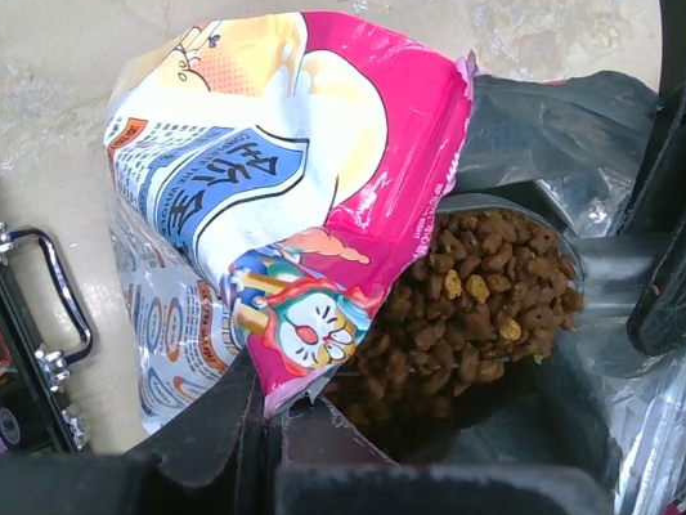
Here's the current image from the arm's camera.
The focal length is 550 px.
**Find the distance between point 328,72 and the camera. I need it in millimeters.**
134 millimetres

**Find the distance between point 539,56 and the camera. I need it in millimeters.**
480 millimetres

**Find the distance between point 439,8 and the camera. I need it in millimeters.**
462 millimetres

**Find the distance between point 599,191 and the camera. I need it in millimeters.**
196 millimetres

